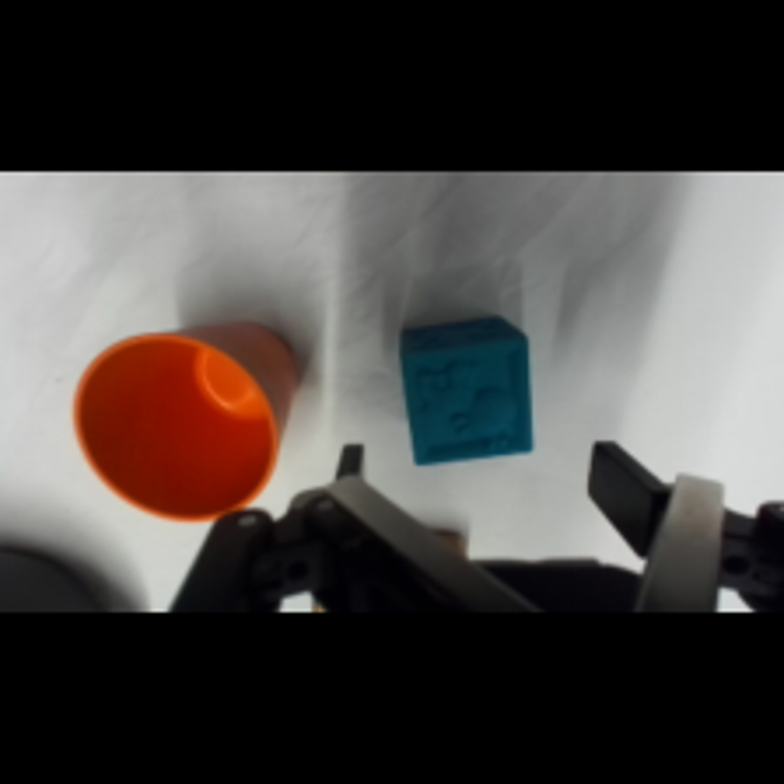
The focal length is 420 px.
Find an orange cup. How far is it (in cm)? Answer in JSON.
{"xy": [180, 421], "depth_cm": 21.4}
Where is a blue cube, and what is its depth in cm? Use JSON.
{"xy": [467, 390], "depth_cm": 18.7}
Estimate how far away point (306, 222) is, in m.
0.213
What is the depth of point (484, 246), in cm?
21.5
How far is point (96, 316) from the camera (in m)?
0.230
